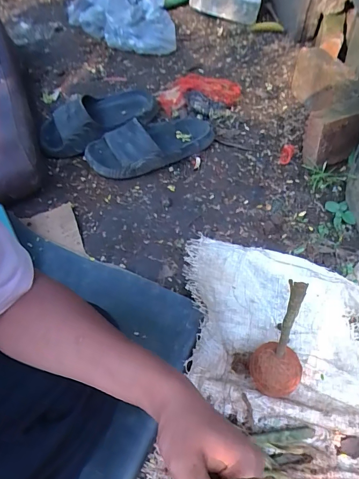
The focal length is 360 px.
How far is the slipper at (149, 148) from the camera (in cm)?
74.8
